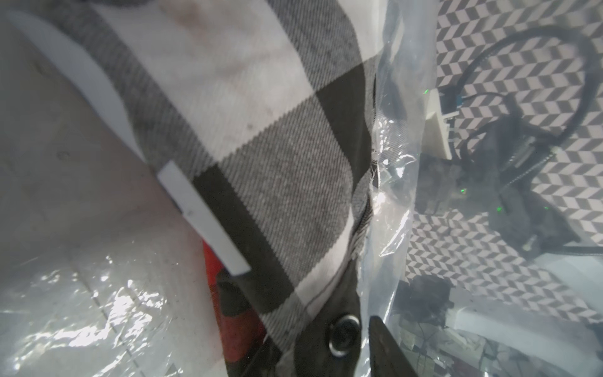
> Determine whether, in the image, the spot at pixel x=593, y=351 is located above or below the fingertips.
below
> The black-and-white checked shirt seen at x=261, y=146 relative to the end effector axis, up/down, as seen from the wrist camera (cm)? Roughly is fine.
up by 7 centimetres
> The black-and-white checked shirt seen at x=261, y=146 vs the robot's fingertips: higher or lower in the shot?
higher
